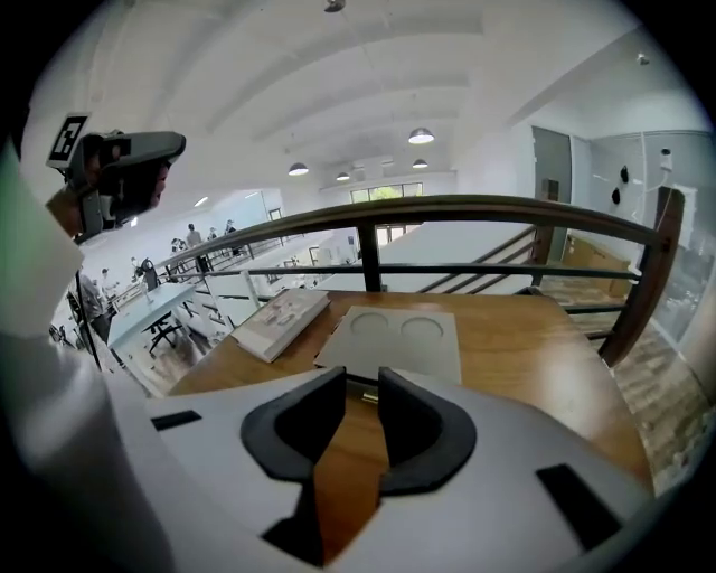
the flat grey box located at <392, 343> observed depth	11.6 inches
the spot at pixel <235, 354>/the spot at pixel <232, 150> farther from lens	The spot at pixel <232, 150>
the spot at pixel <392, 335> camera distance	12.3 inches
depth order the spot at pixel <348, 340> vs the spot at pixel <326, 223> - farther	The spot at pixel <326, 223>
camera depth of the spot at pixel <501, 233>	62.1 inches
camera-to-spot at pixel <313, 297> distance	20.4 inches
3D dist the flat grey box located at <392, 343> to the spot at pixel <232, 150>	250.4 inches
